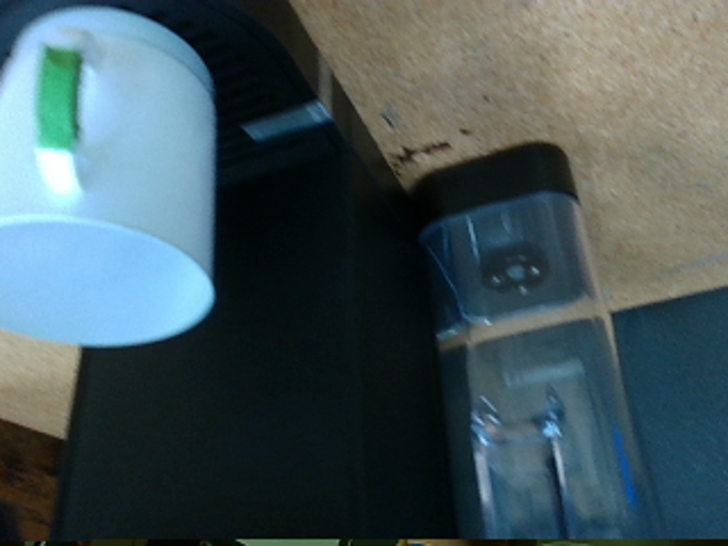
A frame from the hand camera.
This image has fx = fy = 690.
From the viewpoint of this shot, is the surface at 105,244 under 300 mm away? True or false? True.
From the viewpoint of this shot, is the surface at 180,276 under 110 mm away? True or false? False.
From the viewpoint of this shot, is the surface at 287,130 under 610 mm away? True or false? True.
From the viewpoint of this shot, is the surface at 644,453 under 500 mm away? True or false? True.
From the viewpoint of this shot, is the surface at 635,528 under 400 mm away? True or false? True.
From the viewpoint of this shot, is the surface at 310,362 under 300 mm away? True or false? True.
